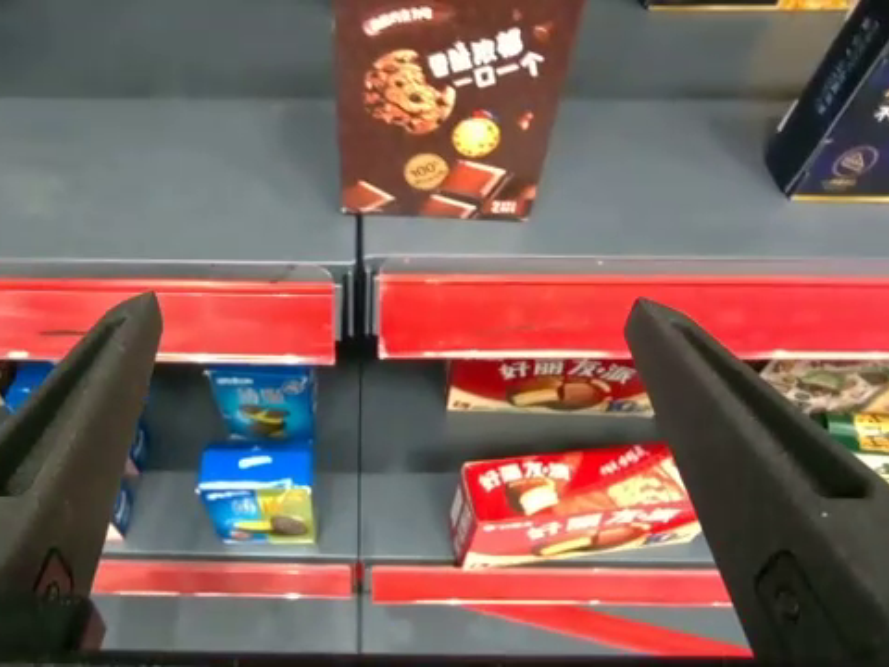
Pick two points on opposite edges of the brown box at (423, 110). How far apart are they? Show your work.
True size ≈ 9.1 cm
Edges: (338, 110), (554, 110)
Apparent size = 554 − 338 = 216 px
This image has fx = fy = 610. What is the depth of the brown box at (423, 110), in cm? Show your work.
Depth = focal length × true size / apparent size = 610 × 9.1 / 216 = 25.7 cm
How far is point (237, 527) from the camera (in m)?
0.546
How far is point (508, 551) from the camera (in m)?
0.541
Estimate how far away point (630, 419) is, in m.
0.659
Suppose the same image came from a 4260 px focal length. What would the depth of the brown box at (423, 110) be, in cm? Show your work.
Depth = focal length × true size / apparent size = 4260 × 9.1 / 216 = 179.5 cm
